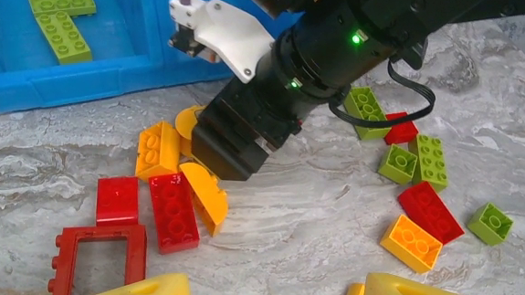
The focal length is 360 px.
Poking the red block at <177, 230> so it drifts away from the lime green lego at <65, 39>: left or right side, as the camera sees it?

Left

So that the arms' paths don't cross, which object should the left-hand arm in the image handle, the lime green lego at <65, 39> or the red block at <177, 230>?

The lime green lego

